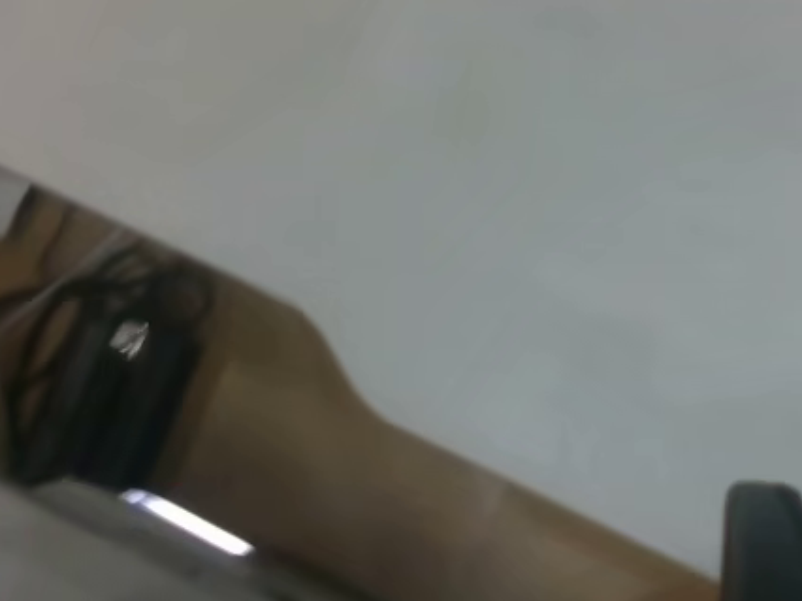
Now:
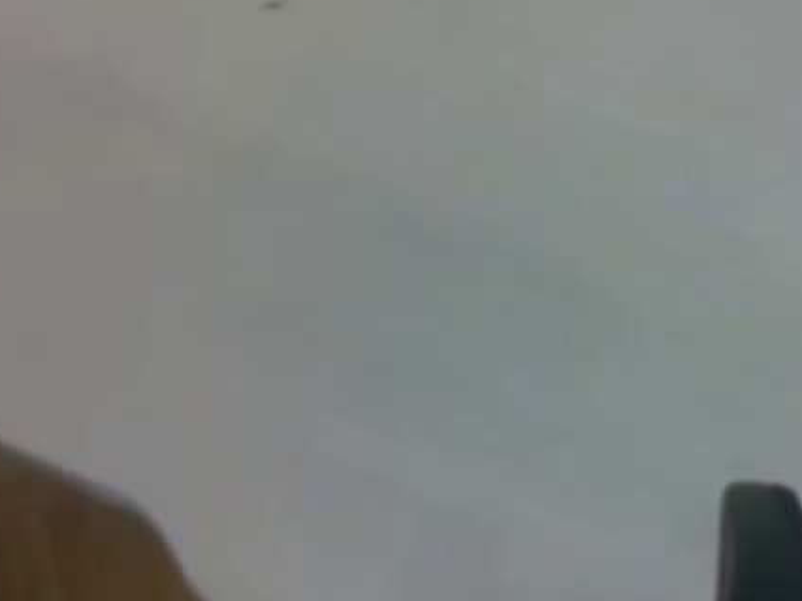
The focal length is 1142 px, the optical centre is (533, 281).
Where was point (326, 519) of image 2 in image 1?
[473, 328]
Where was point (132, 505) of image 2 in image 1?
[292, 314]
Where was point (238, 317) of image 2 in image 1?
[378, 118]
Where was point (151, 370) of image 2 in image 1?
[299, 176]
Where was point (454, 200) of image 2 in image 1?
out of view
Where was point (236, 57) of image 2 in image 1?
out of view
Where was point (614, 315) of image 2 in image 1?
[774, 103]
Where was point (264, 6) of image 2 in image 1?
out of view
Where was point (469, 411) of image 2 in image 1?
[614, 216]
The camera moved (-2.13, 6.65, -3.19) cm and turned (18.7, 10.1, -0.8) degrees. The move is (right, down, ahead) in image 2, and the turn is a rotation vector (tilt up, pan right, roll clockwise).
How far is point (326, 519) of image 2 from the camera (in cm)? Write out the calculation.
Same point in image 1: (473, 328)
Lens distortion: small
Without the rotation = (473, 328) rotated by (-18.7, -10.1, 0.8) degrees = (250, 726)
Parallax in y = 726 − 519 = 207 px
Pixels from centre = 726 − 281 = 445 px
Depth = (focal length × move down − pixels from centre × move ahead) / parallax = (1142 × 6.65 − 445 × (-3.19)) / 207 = (7594.3 − (-1419.55)) / 207 = 9013.85 / 207 = 43.5 cm
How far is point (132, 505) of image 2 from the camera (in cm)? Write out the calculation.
Same point in image 1: (292, 314)
Lens distortion: small
Without the rotation = (292, 314) rotated by (-18.7, -10.1, 0.8) degrees = (41, 714)
Parallax in y = 714 − 505 = 209 px
Pixels from centre = 714 − 281 = 433 px
Depth = (focal length × move down − pixels from centre × move ahead) / parallax = (1142 × 6.65 − 433 × (-3.19)) / 209 = (7594.3 − (-1381.27)) / 209 = 8975.57 / 209 = 42.9 cm
